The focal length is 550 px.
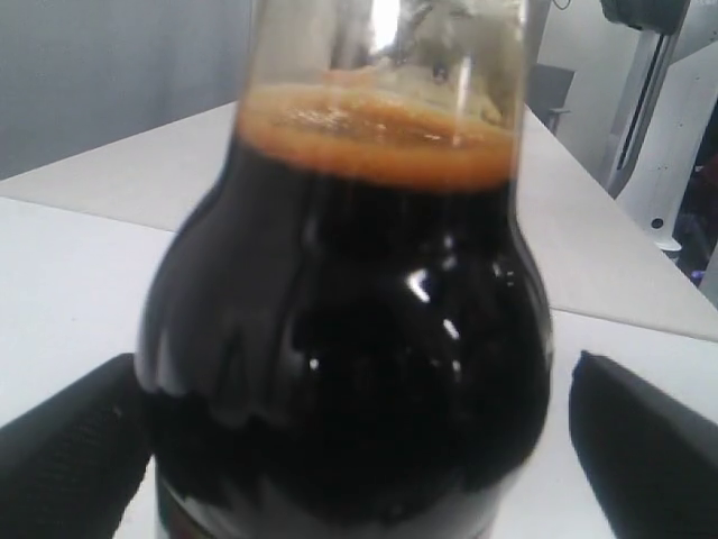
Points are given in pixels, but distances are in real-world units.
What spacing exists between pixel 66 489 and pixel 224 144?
0.74 metres

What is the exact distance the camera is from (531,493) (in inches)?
10.35

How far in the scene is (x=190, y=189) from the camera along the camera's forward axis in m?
0.59

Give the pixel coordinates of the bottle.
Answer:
(348, 337)

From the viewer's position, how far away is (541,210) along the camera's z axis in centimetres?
70.2

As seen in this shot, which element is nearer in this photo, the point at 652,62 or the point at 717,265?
the point at 717,265

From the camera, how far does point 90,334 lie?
1.095ft

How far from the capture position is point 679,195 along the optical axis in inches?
78.57

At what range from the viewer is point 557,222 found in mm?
662

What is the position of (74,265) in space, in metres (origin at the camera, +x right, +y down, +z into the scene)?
(-0.207, 0.015, 0.407)

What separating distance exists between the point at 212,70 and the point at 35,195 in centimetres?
127.6

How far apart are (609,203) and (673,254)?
1.48m

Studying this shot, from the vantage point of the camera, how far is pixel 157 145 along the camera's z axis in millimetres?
746

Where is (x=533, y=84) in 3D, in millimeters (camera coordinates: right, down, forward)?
(951, -863, 3005)

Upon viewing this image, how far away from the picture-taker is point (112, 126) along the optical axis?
125.5 cm

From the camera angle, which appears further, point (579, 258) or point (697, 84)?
point (697, 84)

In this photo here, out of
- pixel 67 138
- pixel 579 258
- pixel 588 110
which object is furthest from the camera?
pixel 588 110

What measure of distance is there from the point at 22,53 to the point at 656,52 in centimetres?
185.3
